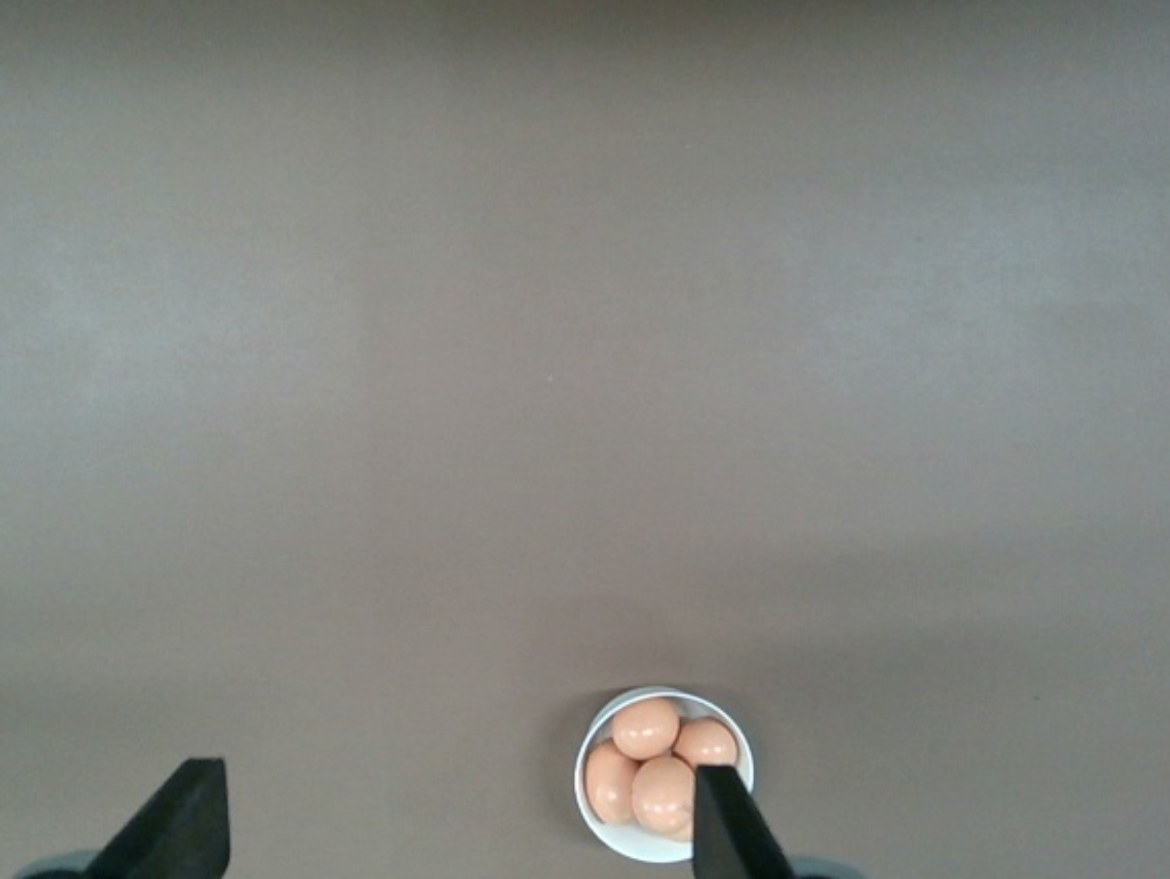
Set the gripper width for the egg near (645, 730): how wide is it (meters)? Tell me briefly.

0.045m or so.

Distance of the bowl near (627, 838) from the lens (meters)? Tell me briefly.

Somewhere near 0.525m.

The bowl near (627, 838) from the egg near (645, 730), distance (meters)? Tell me briefly.

Around 0.078m, point to point.

